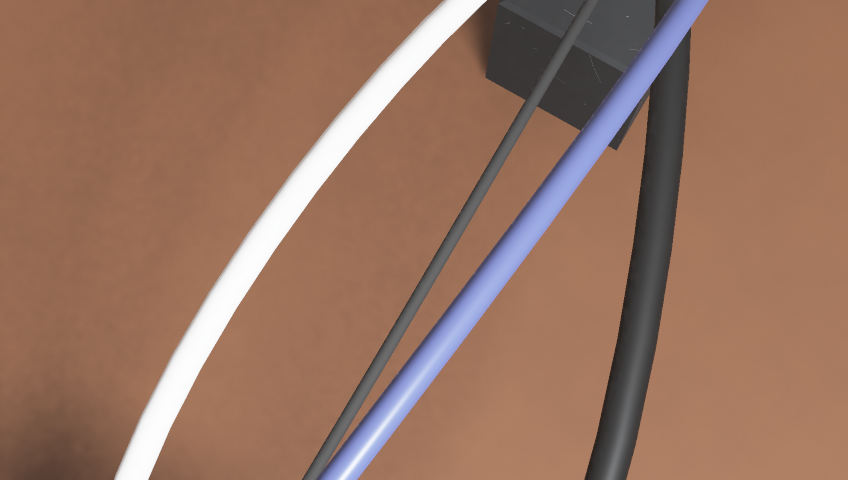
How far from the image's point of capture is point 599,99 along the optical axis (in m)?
0.582

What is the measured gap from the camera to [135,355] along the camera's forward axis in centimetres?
59.5

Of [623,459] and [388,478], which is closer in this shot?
[623,459]

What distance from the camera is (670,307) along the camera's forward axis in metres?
0.606

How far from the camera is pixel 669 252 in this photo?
399 mm

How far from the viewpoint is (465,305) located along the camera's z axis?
28.0cm

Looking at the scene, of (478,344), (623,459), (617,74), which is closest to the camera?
(623,459)

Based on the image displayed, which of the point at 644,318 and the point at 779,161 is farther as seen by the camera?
the point at 779,161

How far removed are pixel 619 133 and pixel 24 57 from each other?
0.259 metres

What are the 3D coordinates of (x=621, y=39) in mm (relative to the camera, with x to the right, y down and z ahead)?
(75, -76, 548)

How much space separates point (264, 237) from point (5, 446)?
23.5 cm

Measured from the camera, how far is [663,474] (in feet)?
1.928

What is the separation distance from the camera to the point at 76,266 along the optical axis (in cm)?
60.4

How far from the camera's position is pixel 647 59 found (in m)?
0.308

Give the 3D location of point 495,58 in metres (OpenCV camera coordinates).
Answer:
(0.030, -0.076, 0.603)

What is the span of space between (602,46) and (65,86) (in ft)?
0.774

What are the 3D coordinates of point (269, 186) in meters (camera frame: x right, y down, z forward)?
(-0.066, -0.023, 0.615)

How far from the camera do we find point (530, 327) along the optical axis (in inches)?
23.70

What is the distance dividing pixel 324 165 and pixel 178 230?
0.215m

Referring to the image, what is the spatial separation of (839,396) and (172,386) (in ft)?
1.023

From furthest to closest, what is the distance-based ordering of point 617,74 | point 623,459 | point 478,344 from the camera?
1. point 478,344
2. point 617,74
3. point 623,459

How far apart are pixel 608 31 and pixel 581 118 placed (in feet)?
0.220

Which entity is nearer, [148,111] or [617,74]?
[617,74]
